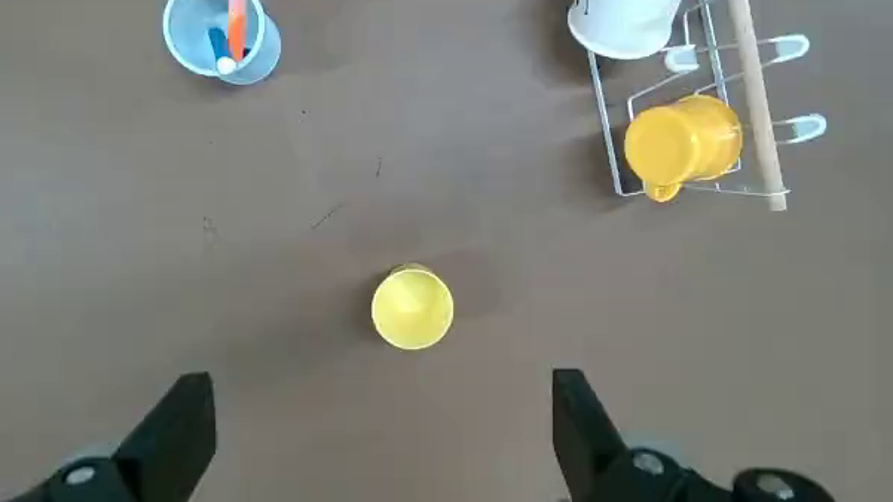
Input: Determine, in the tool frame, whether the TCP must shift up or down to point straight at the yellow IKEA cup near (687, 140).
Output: up
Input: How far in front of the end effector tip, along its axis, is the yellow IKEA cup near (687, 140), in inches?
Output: 11.9
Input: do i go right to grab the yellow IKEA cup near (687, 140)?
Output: yes
